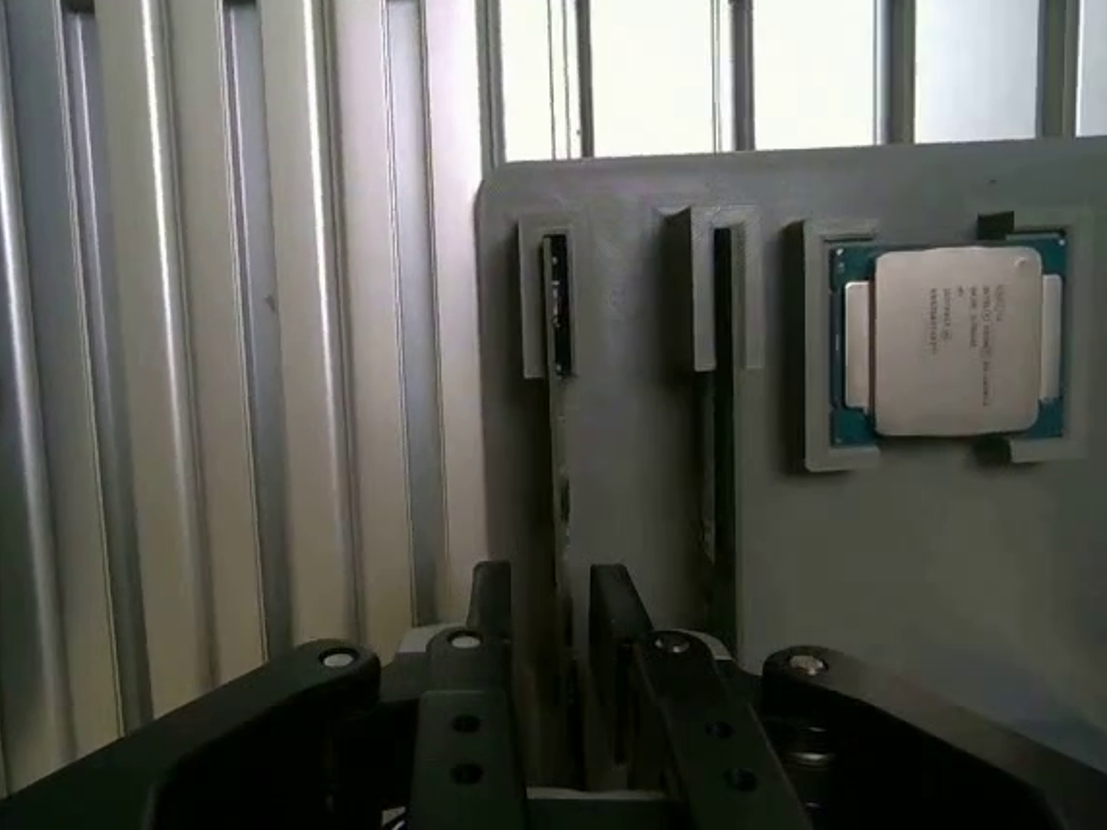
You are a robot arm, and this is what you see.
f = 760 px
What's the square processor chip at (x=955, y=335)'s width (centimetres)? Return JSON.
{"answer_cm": 3.9}
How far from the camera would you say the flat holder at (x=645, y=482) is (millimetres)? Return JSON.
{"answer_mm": 187}
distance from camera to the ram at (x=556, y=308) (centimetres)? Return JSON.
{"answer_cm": 16.4}
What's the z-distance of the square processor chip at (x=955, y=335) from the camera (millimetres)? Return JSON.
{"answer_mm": 169}
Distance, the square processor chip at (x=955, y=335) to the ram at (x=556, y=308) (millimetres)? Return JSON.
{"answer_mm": 90}
